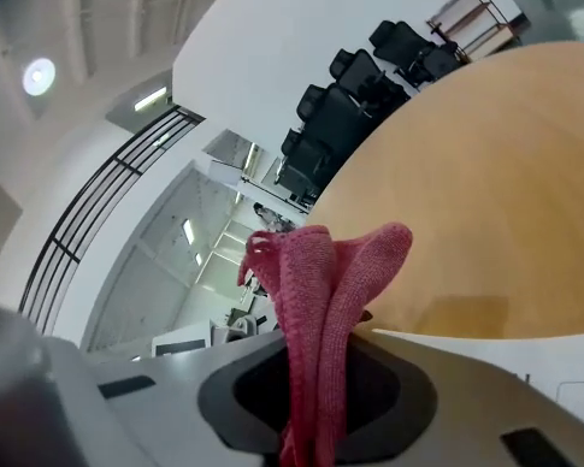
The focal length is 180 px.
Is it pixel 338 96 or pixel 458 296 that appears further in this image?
pixel 338 96

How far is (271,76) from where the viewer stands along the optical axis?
2089 mm

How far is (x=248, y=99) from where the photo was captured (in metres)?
2.456

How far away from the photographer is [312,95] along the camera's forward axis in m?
1.378

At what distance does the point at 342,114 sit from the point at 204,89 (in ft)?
8.420

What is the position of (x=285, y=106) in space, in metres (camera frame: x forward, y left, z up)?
(2.391, 0.140, 1.861)

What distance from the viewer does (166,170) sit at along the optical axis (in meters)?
2.480

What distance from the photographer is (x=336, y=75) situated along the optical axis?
1537 millimetres

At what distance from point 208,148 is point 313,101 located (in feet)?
7.332

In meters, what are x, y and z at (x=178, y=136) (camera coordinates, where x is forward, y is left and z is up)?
(2.959, 2.128, 1.759)

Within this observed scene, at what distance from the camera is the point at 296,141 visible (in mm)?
2003

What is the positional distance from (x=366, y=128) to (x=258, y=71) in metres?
1.883

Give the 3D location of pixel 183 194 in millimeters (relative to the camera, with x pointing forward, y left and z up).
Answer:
(3254, 2058, 731)

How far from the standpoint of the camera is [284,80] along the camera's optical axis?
6.826ft

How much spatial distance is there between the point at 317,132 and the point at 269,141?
64.41 inches

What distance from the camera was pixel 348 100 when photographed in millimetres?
1306

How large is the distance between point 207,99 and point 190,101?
0.410m

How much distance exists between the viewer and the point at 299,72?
194.8 centimetres

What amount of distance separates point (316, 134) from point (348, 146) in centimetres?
33.7
